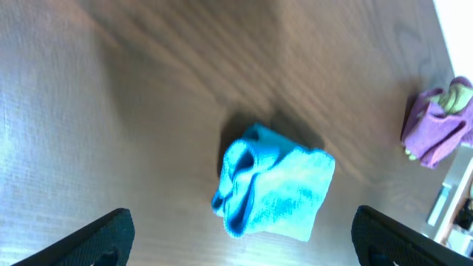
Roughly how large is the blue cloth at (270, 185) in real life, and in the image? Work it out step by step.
True span ~ 10.2 cm
Edge pixels: (253, 232), (288, 139)
Span in the image = sqrt((288 - 253)**2 + (232 - 139)**2) = 99 px
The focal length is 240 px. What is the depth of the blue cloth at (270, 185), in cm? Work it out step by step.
Distance from the camera = focal length * true span / span in the image = 240 * 10.2 / 99 = 24.7 cm
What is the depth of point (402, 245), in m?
0.064
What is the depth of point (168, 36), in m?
0.190
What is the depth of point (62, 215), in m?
0.181
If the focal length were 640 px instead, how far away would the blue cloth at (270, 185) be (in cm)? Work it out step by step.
Distance from the camera = focal length * true span / span in the image = 640 * 10.2 / 99 = 65.9 cm
